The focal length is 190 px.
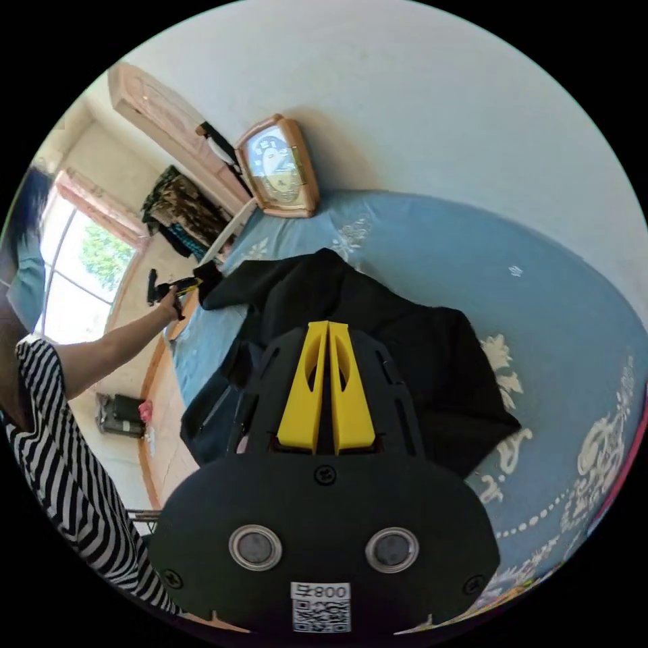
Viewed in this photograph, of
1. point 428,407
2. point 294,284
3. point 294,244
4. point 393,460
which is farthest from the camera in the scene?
point 294,244

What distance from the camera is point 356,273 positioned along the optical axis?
304 millimetres

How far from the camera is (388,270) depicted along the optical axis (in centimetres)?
33.6

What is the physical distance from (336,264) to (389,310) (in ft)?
0.441

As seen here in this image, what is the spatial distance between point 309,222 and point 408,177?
1.012 feet

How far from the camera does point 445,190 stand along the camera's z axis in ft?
0.985

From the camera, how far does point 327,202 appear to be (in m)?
0.506

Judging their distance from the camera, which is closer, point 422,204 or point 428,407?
point 428,407

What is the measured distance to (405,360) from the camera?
19.2 cm

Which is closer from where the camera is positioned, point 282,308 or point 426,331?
point 426,331

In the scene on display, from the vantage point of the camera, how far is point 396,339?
207 mm

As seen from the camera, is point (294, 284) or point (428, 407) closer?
point (428, 407)

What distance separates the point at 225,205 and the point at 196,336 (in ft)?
4.582

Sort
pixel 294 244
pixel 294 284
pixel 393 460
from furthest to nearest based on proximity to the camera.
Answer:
pixel 294 244
pixel 294 284
pixel 393 460

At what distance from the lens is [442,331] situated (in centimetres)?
20.4

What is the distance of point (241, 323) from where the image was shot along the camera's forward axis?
514 millimetres

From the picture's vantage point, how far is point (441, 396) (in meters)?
0.177

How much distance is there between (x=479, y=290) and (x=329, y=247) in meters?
0.338

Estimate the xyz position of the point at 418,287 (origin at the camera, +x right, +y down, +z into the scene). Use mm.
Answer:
(157, -71, 295)

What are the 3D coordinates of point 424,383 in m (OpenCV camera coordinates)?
(0.102, 0.056, 0.178)

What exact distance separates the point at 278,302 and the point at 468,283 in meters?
0.332

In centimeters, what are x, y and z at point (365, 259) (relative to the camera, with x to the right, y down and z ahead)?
(8.1, -14.5, 37.0)

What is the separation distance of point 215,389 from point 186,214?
1689mm
